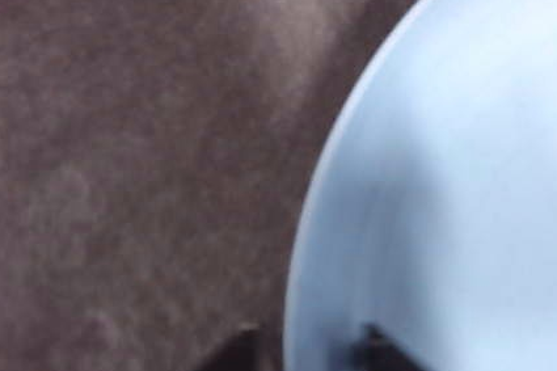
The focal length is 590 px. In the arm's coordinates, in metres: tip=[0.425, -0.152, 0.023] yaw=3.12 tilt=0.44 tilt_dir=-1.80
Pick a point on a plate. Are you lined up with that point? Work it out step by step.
Plate: pixel (511, 210)
Where the gripper would land: (311, 344)
Gap right in the picture ≈ 0.051 m
Gap up in the picture ≈ 0.031 m
Picture right, in the arm's axes = (cos(yaw), sin(yaw)) = (cos(3.12), sin(3.12)) = (-1.000, 0.022)
Picture up, in the arm's axes = (-sin(yaw), cos(yaw)) = (-0.022, -1.000)
Move = gap right × picture right + gap up × picture up = 0.051 × (-1.000, 0.022) + 0.031 × (-0.022, -1.000) = (-0.052, -0.030) m
Target = tip + move = (0.425, -0.152) + (-0.052, -0.030) = (0.373, -0.182) m
Distance to move = √((-0.052)² + (-0.030)²) = 0.060 m
Lined up (within 0.02 m)? 0.060 ≥ 0.02, so no
